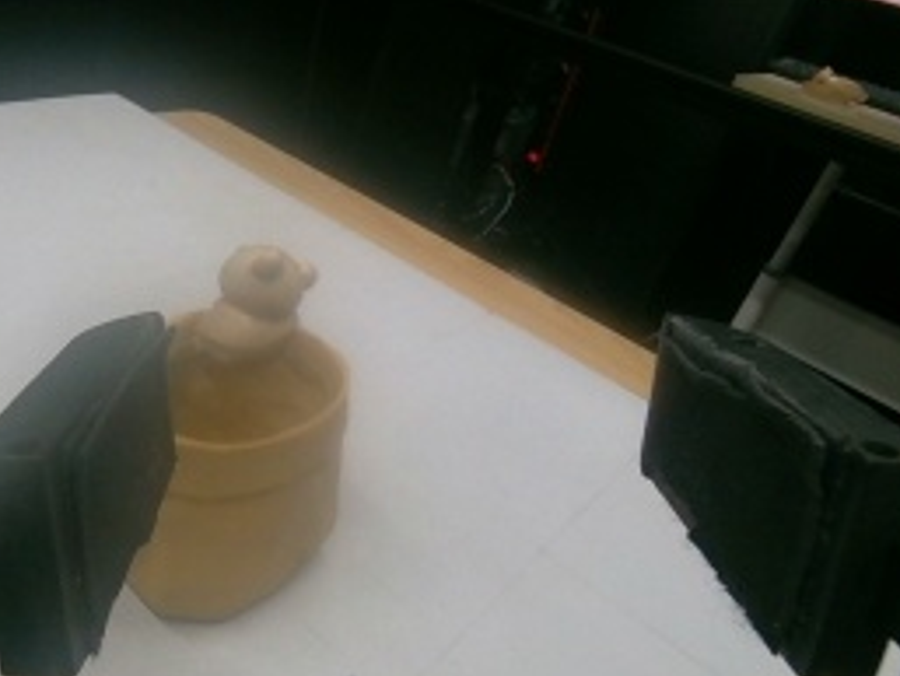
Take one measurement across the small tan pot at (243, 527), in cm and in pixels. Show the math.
Real size ≈ 8.2 cm
Edges: (220, 616), (265, 361)
Size in the image = √((265 − 220)² + (616 − 361)²) = 259 px
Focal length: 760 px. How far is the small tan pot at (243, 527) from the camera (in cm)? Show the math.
Depth = focal length × real size ÷ size in the image = 760 × 8.2 ÷ 259 = 24.1 cm
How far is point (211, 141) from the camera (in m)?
0.625
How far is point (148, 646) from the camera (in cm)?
23.3
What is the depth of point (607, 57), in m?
1.109
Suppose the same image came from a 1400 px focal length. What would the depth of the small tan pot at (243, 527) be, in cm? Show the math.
Depth = focal length × real size ÷ size in the image = 1400 × 8.2 ÷ 259 = 44.3 cm
